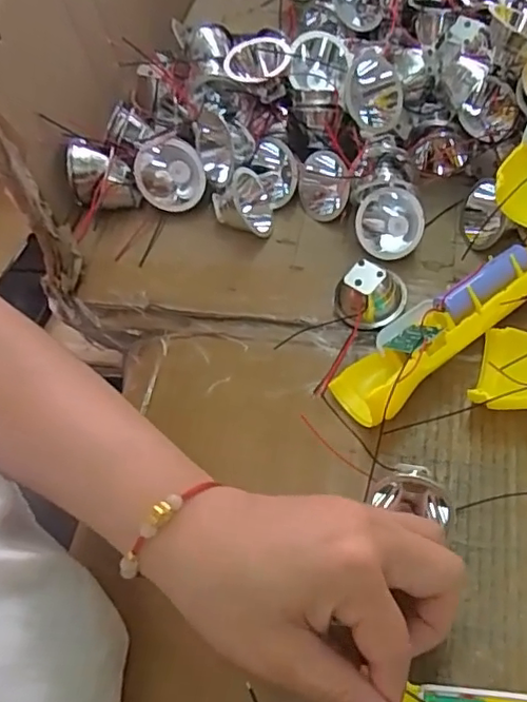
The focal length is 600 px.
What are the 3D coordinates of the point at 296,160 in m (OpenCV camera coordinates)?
(0.027, -0.123, 0.405)

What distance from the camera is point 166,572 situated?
22.6 centimetres

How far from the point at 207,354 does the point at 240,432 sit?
5.5cm

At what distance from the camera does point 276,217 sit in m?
0.41

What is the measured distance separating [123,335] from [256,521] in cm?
19.7

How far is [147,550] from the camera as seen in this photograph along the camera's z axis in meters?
0.23

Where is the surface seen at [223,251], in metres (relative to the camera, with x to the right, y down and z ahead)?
(-0.020, -0.061, 0.403)

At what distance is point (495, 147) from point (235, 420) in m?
0.24

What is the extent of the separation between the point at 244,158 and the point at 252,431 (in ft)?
0.57

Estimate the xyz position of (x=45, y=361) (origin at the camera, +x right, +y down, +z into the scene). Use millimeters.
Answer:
(-91, 7, 289)

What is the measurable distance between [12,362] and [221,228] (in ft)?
0.57

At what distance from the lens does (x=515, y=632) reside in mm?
252

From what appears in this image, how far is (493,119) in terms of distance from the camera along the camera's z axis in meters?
0.38

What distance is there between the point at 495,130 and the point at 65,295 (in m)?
0.29

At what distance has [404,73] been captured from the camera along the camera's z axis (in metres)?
0.40

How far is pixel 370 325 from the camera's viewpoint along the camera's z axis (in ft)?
1.15

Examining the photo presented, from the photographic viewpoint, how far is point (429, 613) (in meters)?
0.23

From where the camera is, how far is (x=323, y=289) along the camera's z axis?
0.37m
